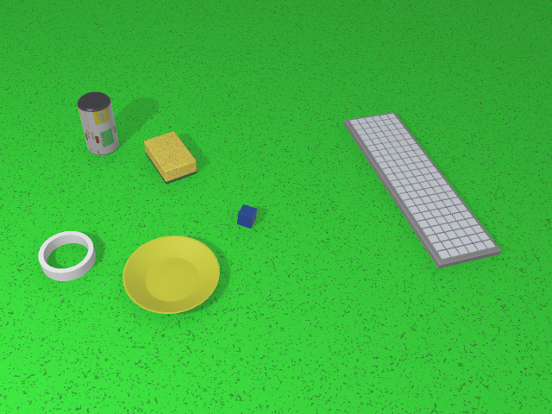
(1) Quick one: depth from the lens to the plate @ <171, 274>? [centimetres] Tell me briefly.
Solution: 92.5 centimetres from the camera.
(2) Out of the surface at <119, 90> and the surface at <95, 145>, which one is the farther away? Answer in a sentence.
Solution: The surface at <119, 90> is further.
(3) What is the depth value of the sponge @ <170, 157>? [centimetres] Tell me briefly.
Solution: About 108.3 centimetres.
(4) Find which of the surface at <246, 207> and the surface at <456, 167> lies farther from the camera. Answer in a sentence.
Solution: The more distant is the surface at <456, 167>.
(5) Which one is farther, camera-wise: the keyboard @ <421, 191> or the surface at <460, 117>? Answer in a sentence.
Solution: The surface at <460, 117> is further.
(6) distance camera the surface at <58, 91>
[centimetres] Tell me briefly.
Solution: 127.1 centimetres or so.
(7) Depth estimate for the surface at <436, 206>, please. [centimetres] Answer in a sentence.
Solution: It's about 106.9 centimetres away.
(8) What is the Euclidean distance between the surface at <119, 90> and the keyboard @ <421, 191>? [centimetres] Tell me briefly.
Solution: approx 74.8 centimetres
